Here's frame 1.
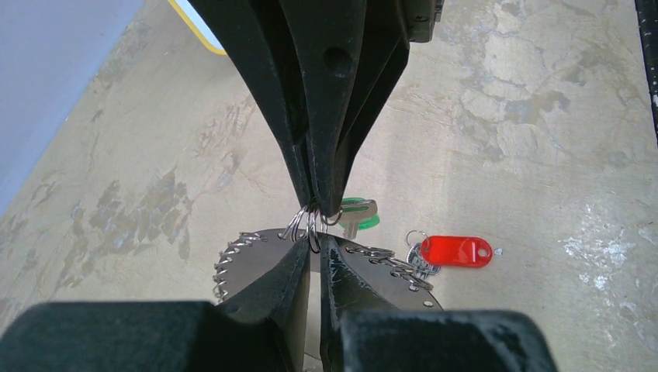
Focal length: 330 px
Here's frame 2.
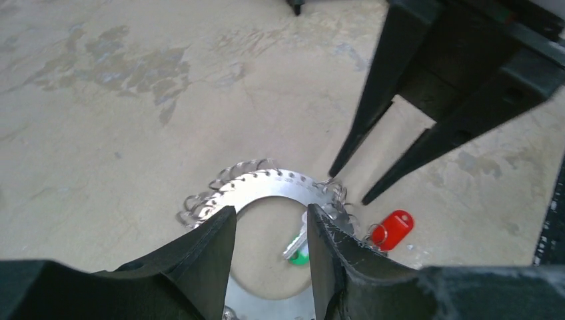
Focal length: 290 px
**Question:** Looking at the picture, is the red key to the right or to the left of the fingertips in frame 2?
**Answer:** Right.

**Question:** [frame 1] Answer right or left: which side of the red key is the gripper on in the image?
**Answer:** Left.

